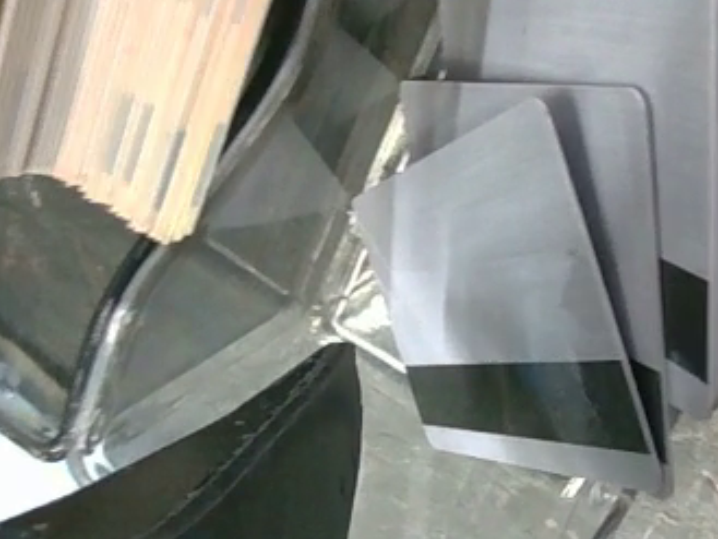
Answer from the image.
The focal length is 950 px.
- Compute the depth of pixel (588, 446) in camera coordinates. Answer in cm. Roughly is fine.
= 13
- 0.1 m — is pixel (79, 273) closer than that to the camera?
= No.
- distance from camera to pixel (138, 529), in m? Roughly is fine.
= 0.08
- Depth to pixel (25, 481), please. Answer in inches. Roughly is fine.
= 11
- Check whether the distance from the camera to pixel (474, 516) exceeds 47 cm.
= No.
